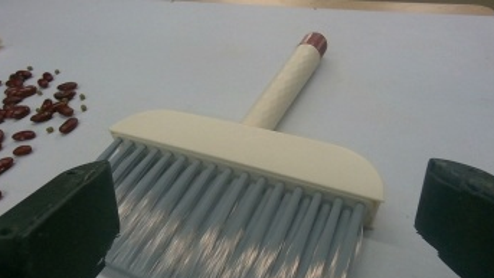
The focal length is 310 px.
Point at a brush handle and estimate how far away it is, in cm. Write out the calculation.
Position in the image: (275, 100)
Edges: (277, 75), (299, 91)
Size in pixels = sqrt((299 - 277)^2 + (91 - 75)^2) = 27 px
Real size: about 2.0 cm
Depth = focal length * real size / size in pixels = 310 * 2.0 / 27 = 23.0 cm
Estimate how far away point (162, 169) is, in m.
0.171
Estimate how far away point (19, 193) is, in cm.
18.7
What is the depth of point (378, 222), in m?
0.152
